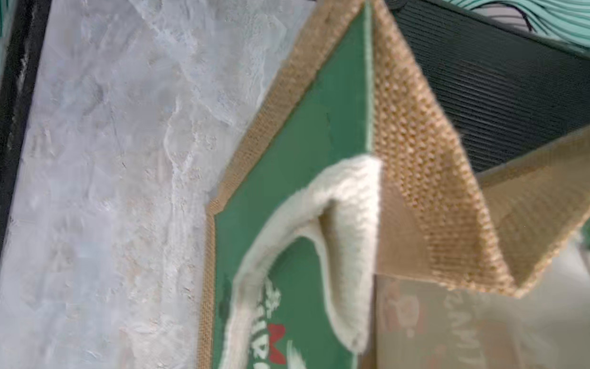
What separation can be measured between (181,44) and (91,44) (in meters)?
0.08

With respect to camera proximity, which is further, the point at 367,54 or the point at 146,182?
the point at 146,182

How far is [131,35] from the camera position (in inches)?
13.99

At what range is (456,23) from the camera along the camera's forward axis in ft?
1.08

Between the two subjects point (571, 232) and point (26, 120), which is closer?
point (571, 232)

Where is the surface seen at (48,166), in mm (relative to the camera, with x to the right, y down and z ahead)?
(-215, -12, 315)

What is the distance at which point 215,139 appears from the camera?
1.103 ft

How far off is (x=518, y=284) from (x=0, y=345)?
1.215 feet

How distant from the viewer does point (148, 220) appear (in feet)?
1.02

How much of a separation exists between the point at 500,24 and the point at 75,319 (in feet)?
1.59

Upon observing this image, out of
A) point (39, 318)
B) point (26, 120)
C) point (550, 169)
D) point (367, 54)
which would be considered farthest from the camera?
point (26, 120)

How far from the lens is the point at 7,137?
14.28 inches

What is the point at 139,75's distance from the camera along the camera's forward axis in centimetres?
34.5

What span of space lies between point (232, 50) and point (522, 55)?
0.30m

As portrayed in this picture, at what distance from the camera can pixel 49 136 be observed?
322mm

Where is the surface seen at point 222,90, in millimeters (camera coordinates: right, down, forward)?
(-71, -87, 351)

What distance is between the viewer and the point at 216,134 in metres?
0.34

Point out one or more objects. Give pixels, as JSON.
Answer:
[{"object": "cream handle", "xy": [342, 234]}]
